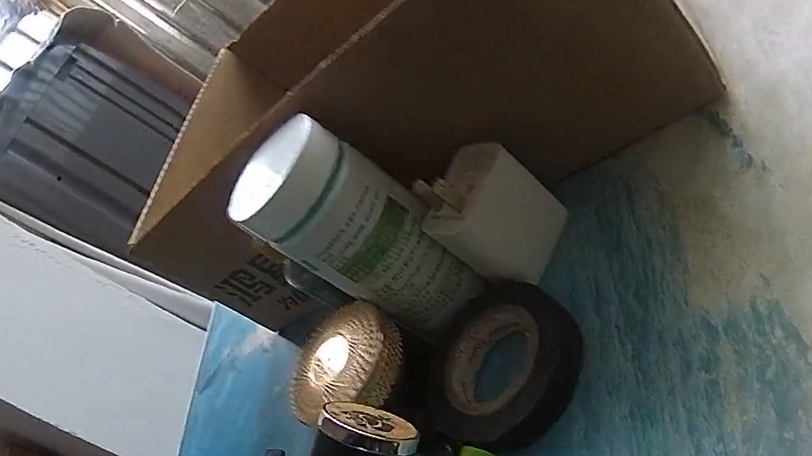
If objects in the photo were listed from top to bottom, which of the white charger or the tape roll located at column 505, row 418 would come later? the tape roll
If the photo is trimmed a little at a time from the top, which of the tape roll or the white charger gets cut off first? the white charger
